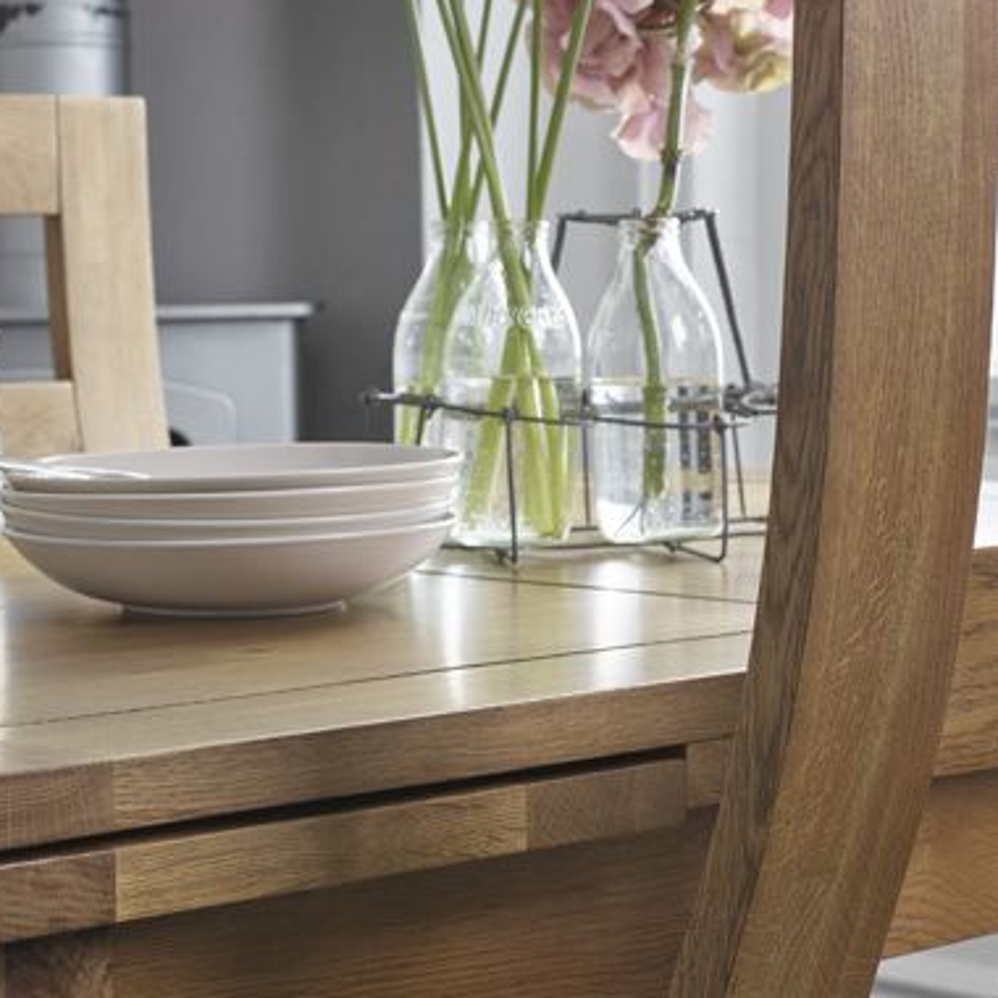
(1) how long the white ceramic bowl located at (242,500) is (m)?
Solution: 0.21 m
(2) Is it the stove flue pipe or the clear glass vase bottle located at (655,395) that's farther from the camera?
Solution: the stove flue pipe
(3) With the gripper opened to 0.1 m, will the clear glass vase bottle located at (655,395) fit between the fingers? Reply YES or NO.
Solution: YES
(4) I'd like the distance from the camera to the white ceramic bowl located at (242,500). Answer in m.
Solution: 1.77 m
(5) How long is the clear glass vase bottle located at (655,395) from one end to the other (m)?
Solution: 0.17 m
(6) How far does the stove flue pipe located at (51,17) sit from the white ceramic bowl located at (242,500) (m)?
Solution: 2.42 m
